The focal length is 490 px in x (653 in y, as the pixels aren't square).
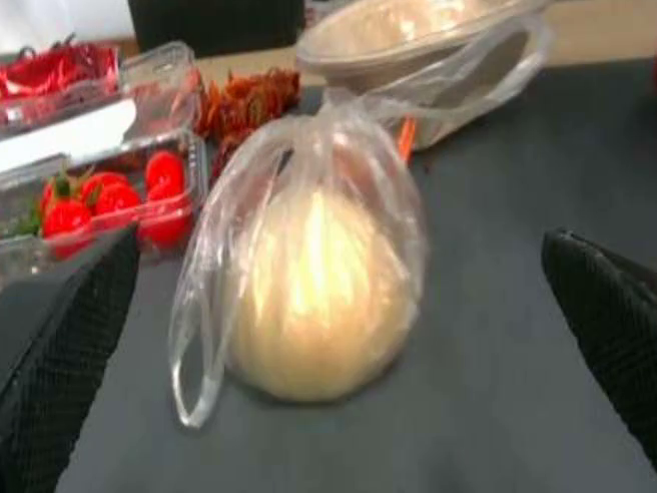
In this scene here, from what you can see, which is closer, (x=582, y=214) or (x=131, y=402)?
(x=131, y=402)

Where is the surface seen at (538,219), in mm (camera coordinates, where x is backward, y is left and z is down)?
(-270, -113, -11)

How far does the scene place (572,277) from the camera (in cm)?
11.3

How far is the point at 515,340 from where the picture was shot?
0.208 meters

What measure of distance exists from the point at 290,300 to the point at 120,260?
84 millimetres

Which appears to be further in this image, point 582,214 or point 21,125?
point 21,125

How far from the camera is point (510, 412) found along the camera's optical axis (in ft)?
0.600

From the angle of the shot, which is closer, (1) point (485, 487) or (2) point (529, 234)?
(1) point (485, 487)

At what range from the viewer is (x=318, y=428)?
7.34 inches

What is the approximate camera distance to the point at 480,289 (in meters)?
0.234

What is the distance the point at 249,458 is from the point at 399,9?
326 mm

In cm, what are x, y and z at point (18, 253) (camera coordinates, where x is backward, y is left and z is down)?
(-25.4, 16.9, 0.3)

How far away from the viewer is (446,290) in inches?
9.31

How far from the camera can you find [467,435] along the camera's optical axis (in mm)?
178

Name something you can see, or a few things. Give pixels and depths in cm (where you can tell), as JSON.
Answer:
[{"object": "bun", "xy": [322, 287], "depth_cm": 18.1}, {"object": "beige bowl", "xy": [418, 22]}]

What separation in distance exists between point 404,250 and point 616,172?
177 millimetres

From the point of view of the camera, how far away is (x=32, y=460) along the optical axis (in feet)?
0.236

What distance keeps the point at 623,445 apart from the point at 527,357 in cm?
4.1
